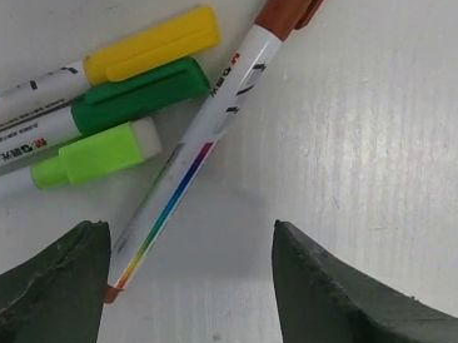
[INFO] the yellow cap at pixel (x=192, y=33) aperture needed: 1.1 centimetres
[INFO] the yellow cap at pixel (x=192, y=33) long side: 4.0 centimetres
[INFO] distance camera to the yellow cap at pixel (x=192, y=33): 14.0 centimetres
